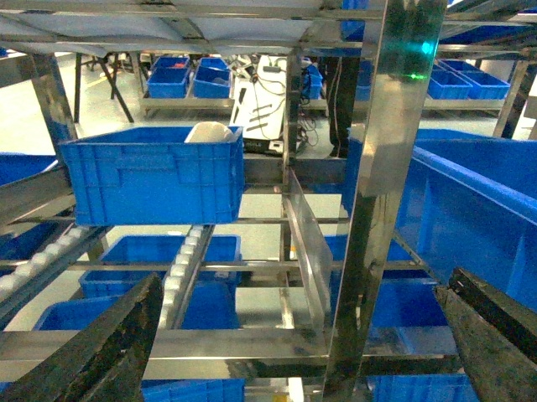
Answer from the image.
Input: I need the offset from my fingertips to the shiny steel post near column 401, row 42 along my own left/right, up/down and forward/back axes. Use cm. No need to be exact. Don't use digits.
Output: seven centimetres right, five centimetres up and sixteen centimetres forward
